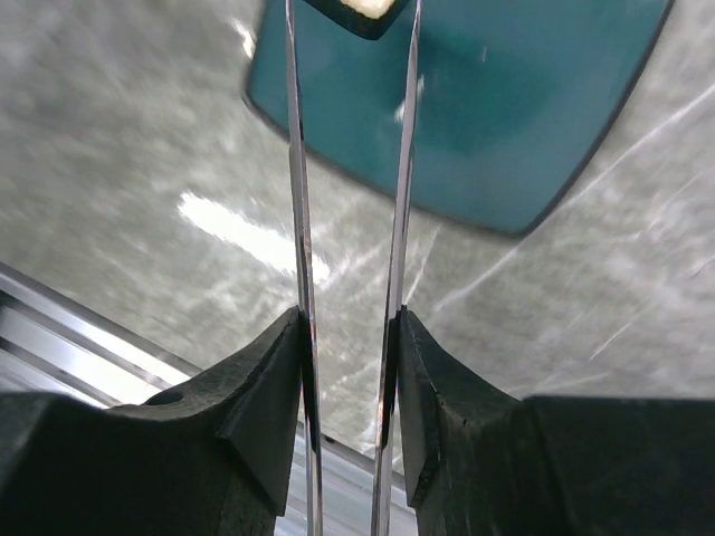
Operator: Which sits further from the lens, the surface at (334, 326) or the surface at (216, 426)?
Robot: The surface at (334, 326)
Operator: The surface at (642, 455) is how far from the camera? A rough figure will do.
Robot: About 31 mm
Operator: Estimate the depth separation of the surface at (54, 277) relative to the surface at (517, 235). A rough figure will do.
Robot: About 56 mm
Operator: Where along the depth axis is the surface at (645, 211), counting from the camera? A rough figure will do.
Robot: About 238 mm
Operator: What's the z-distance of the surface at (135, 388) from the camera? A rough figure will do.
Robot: About 285 mm
